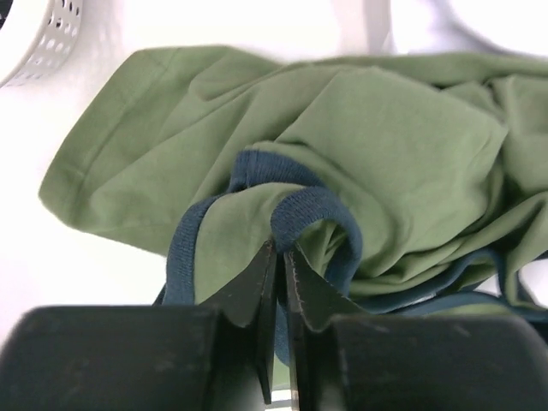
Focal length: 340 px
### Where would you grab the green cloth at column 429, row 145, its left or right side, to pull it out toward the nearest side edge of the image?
right

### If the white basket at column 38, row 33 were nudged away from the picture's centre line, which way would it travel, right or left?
left

